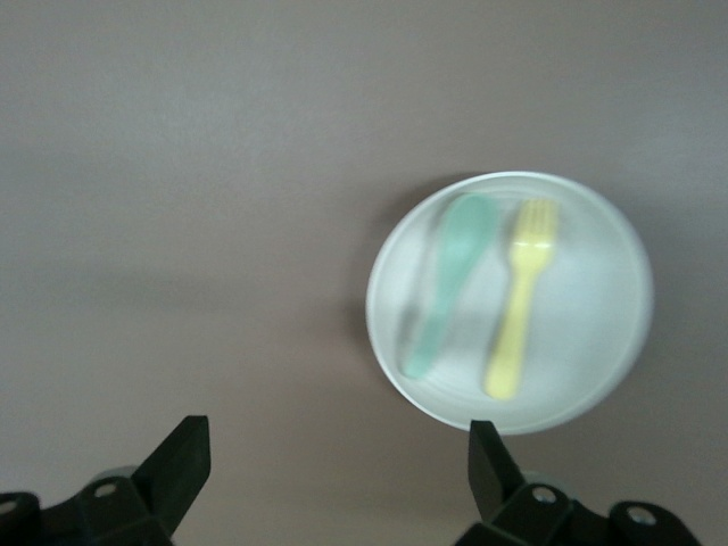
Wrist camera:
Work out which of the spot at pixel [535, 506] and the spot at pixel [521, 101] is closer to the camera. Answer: the spot at pixel [535, 506]
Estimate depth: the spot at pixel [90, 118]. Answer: approximately 12.8in
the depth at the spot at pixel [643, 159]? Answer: approximately 12.3in
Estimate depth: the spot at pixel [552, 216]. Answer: approximately 12.5in
